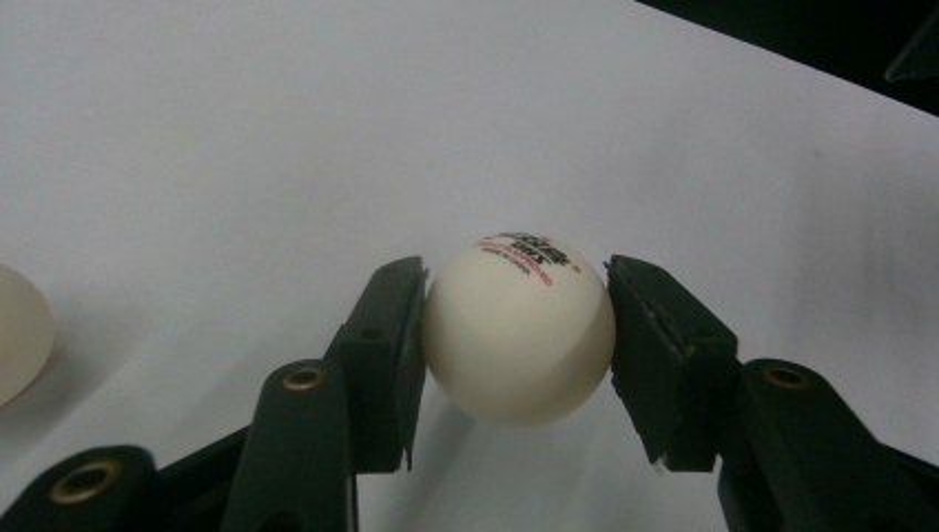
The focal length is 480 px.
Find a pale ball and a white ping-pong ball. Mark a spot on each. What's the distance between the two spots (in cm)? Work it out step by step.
Pale ball: at (18, 333), depth ≈ 10.8 cm
White ping-pong ball: at (519, 338), depth ≈ 7.2 cm
Gap across the image ≈ 11.0 cm
Depth gap = 10.8 − 7.2 = 3.6 cm
Total distance = √(gap across the image² + depth gap²) = √(11.0² + 3.6²) = 11.6 cm
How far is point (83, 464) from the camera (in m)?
0.06
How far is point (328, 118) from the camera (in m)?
0.20
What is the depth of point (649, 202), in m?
0.20
